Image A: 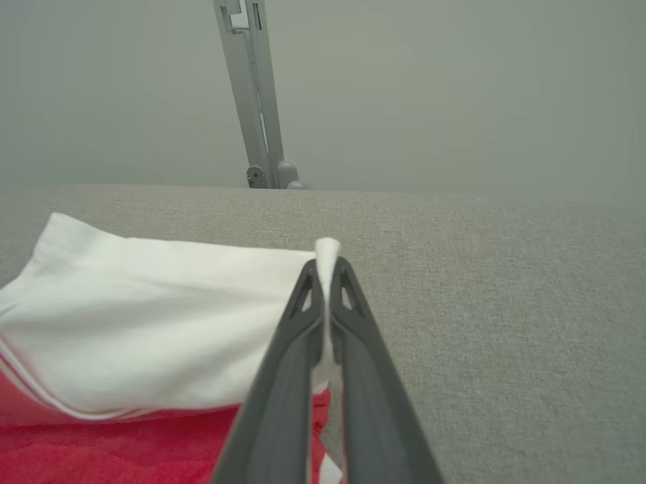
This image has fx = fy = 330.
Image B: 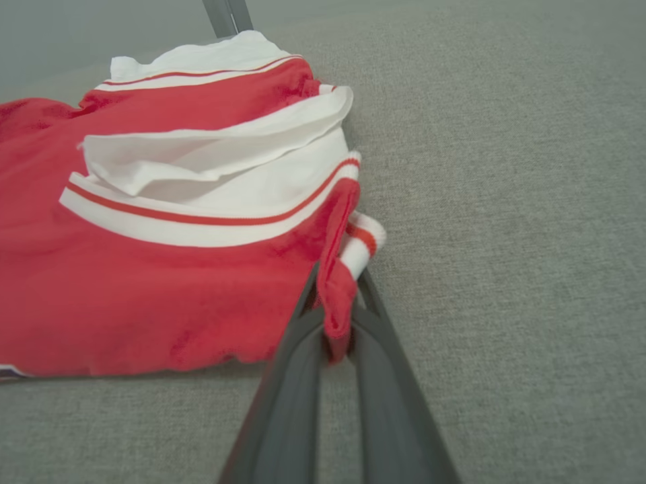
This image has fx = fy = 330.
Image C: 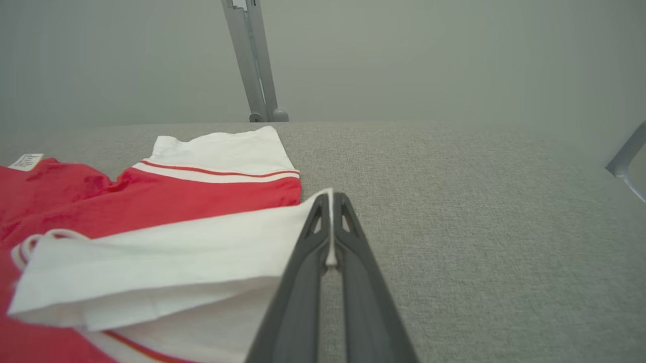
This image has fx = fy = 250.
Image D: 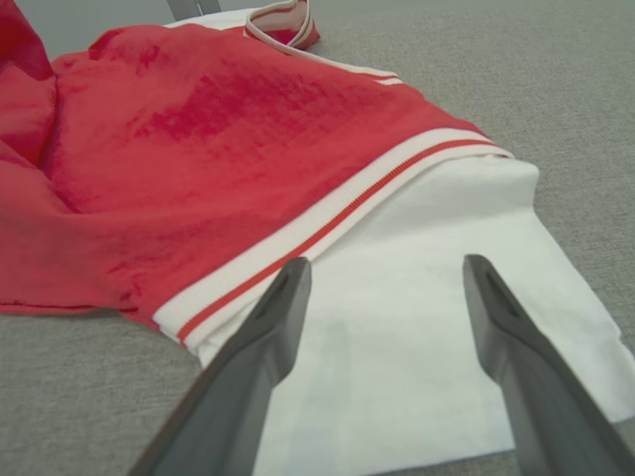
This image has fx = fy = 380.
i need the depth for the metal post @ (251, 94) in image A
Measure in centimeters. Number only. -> 54.5
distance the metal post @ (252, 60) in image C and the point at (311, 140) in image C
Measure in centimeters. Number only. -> 36.6
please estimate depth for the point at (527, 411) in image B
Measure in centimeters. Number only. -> 10.6
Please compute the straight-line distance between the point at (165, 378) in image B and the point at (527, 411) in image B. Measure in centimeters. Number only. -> 13.0
